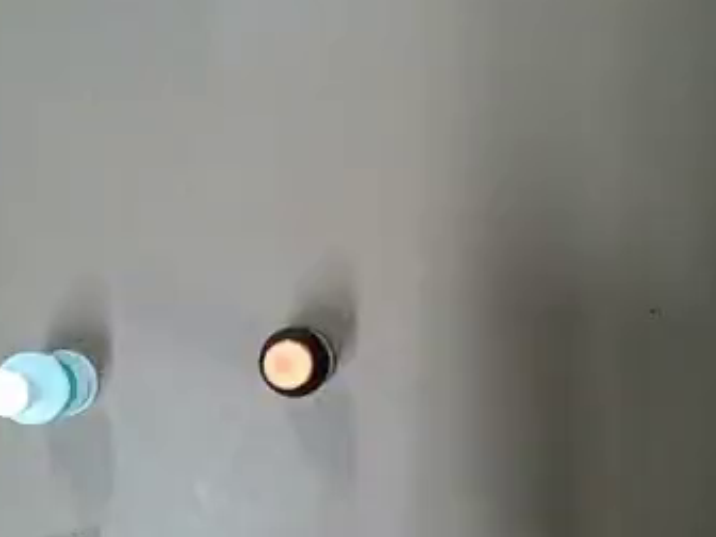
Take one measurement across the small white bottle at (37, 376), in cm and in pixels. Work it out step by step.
Actual span ≈ 4.5 cm
Edge pixels: (36, 351), (40, 421)
Span in the image = sqrt((40 - 36)^2 + (421 - 351)^2) = 70 px
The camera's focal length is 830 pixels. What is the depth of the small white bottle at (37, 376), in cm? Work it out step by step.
Distance = focal length * actual span / span in the image = 830 * 4.5 / 70 = 53.4 cm
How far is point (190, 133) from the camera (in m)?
0.581
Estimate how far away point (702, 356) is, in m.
0.604
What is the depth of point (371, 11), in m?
0.580
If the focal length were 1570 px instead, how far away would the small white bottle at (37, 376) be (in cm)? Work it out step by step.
Distance = focal length * actual span / span in the image = 1570 * 4.5 / 70 = 100.9 cm
